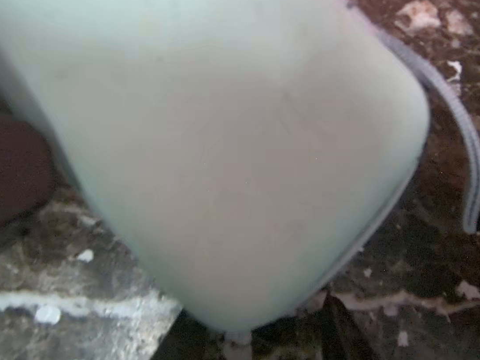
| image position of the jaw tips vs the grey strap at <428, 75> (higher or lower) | lower |
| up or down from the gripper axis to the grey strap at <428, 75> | up |
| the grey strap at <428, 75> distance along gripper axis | 48mm |
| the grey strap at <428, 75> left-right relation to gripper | right |
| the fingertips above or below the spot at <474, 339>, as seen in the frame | above |
